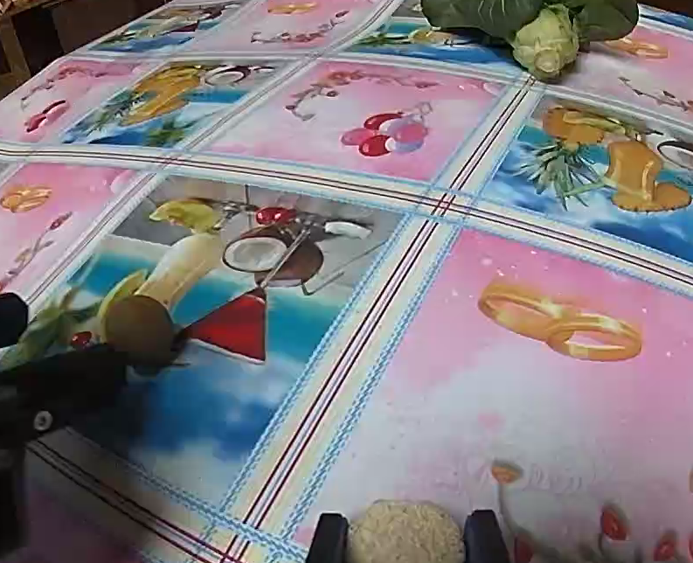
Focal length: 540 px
Tell me the depth offset from pixel (439, 124) to pixel (397, 31).
A: 43.9 cm
B: 23.5 cm
C: 12.5 cm
Answer:
C: 12.5 cm
How far do you reckon pixel (22, 148) is from pixel (647, 24)?
A: 17.8 cm
B: 29.2 cm
C: 10.8 cm
D: 47.9 cm
Answer:
D: 47.9 cm
Less than 20 cm from the camera: is that where pixel (647, 24) is?
A: Yes
B: No
Answer:
B: No
